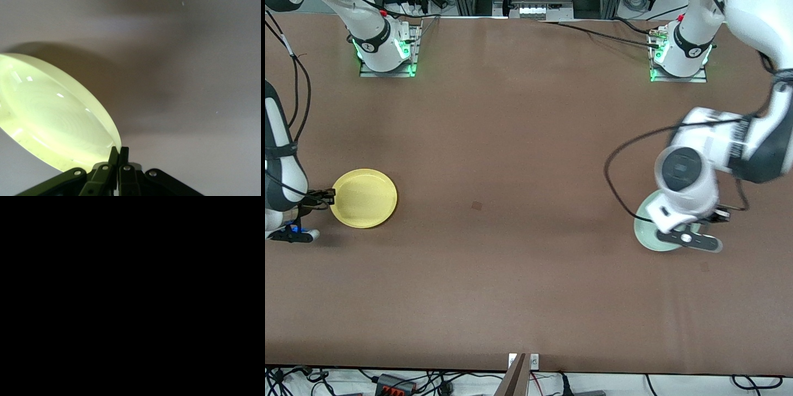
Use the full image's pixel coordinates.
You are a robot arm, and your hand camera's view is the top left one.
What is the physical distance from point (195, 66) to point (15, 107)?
0.673ft

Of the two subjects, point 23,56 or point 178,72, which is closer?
point 23,56

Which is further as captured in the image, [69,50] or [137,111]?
[137,111]

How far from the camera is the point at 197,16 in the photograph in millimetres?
135

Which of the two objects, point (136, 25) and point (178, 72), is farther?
point (178, 72)

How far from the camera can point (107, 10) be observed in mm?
137

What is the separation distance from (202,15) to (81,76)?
0.136 meters

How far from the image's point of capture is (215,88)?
17.7 cm

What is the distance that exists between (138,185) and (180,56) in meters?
0.122

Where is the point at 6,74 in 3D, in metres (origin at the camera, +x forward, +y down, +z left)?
(0.150, -0.023, 0.119)

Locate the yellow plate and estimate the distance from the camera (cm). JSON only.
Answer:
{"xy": [53, 118], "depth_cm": 17.5}

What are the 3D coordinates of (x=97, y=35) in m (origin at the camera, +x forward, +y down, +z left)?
(0.151, -0.061, 0.033)

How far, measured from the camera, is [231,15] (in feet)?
0.433

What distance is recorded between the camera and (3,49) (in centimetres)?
16.8

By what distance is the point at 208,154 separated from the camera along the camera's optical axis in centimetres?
25.6

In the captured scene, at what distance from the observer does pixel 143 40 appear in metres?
0.151

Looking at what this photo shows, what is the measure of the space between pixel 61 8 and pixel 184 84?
0.468 feet

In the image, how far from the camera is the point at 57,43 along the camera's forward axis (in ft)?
0.522
